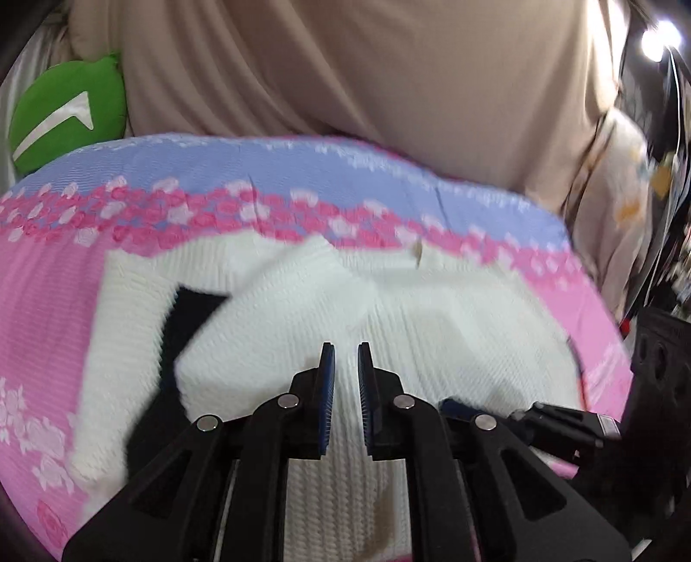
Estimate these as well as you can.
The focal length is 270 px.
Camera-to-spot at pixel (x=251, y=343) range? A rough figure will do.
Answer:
Roughly 15 cm
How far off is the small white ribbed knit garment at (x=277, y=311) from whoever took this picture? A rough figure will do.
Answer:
Roughly 17 cm
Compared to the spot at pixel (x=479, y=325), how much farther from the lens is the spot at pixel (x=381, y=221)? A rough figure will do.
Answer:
Roughly 12 cm
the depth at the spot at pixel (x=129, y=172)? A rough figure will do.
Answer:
Roughly 25 cm
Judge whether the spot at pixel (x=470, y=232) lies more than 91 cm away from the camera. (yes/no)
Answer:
No
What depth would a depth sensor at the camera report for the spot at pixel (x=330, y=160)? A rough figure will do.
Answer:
Roughly 38 cm
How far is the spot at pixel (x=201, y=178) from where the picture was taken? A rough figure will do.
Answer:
Roughly 28 cm
